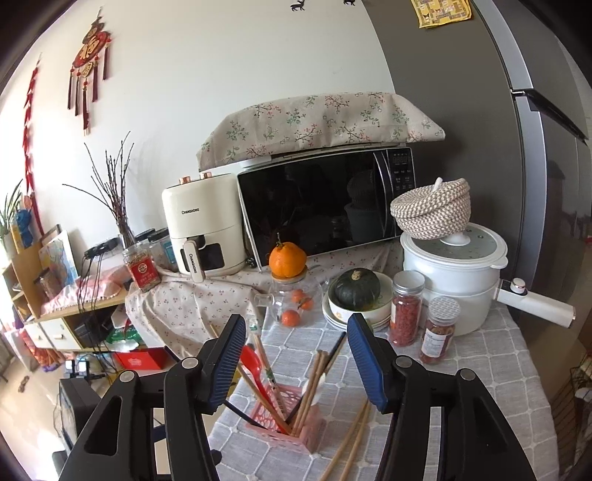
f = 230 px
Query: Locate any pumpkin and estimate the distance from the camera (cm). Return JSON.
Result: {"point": [357, 286], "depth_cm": 44.8}
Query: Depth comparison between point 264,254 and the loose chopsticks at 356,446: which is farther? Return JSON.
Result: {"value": "point 264,254"}
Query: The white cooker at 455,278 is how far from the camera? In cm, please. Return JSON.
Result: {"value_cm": 31.0}
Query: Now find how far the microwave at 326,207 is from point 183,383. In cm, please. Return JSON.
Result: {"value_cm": 51.4}
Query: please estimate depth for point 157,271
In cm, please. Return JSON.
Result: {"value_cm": 65.7}
